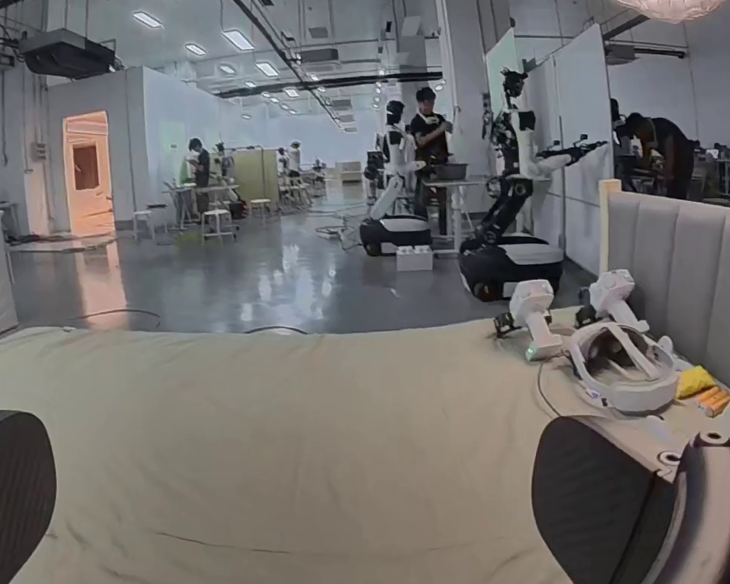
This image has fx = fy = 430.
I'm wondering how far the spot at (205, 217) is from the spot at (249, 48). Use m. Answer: Approx. 3.59 metres
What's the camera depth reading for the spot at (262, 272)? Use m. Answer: Approx. 4.02 metres
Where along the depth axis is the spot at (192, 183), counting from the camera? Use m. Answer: Approx. 6.52 metres
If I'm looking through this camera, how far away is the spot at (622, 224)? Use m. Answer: Approx. 1.08 metres
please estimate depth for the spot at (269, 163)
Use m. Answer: Approx. 6.87 metres
